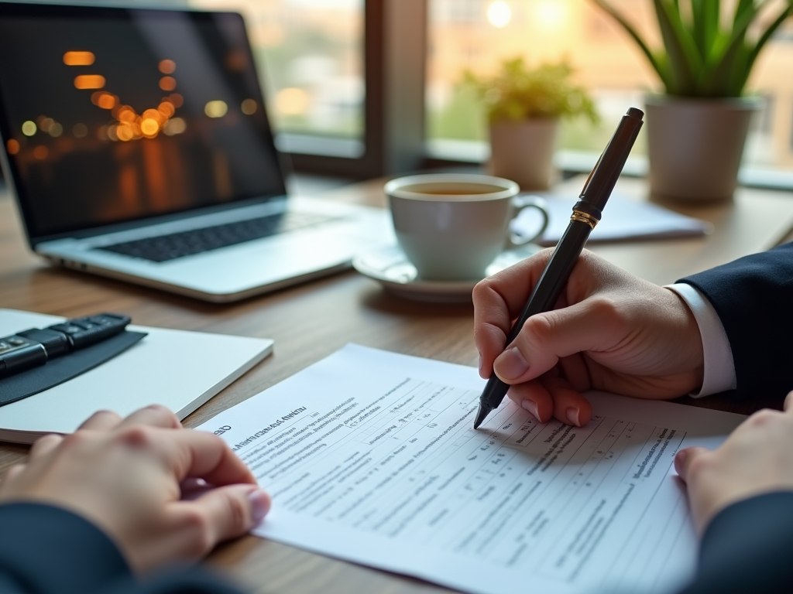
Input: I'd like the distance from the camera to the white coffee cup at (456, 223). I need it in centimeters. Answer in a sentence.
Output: The estimated depth of the white coffee cup at (456, 223) from the camera is 88.4 centimeters.
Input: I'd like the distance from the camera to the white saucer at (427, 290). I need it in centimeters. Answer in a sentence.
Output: The estimated depth of the white saucer at (427, 290) from the camera is 88.9 centimeters.
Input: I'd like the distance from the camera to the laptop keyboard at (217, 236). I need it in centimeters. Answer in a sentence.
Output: The estimated depth of the laptop keyboard at (217, 236) from the camera is 101.4 centimeters.
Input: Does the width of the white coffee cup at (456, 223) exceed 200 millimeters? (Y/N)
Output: N
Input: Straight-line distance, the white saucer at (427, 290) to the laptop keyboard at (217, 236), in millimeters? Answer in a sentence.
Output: Measured point to point, the white saucer at (427, 290) and the laptop keyboard at (217, 236) are 218 millimeters apart.
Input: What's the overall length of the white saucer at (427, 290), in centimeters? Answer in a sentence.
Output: The span of the white saucer at (427, 290) along its longest direction is 13.7 centimeters.
